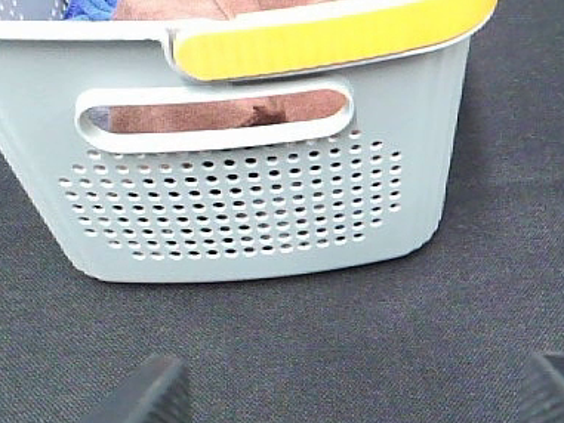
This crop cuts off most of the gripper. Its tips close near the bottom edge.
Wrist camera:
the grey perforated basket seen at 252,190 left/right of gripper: left
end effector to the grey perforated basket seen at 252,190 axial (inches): 9.8
